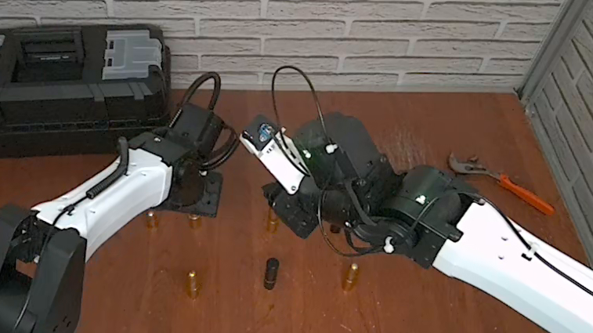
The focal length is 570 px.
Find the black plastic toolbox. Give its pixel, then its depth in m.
(58, 88), 0.983 m
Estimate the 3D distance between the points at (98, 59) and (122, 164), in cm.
45.9
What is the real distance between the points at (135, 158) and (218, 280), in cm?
37.0
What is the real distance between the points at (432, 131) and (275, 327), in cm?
53.6
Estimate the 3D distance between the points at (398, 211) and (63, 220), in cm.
30.8
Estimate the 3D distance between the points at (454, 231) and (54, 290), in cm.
34.8
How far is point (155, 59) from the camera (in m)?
1.040
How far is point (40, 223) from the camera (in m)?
0.529
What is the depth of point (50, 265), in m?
0.498
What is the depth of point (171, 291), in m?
0.938
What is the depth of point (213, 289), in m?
0.942
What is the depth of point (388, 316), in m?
0.914
